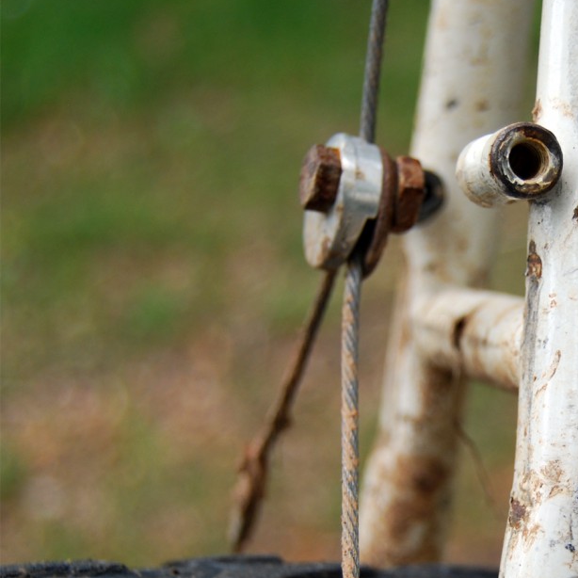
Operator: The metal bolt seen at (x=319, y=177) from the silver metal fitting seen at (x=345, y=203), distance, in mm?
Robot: 5
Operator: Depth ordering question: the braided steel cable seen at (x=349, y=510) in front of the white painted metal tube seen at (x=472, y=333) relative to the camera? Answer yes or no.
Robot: Yes
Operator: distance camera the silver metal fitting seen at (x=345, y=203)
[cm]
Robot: 19.2
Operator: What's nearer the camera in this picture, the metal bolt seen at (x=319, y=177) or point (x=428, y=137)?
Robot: metal bolt seen at (x=319, y=177)
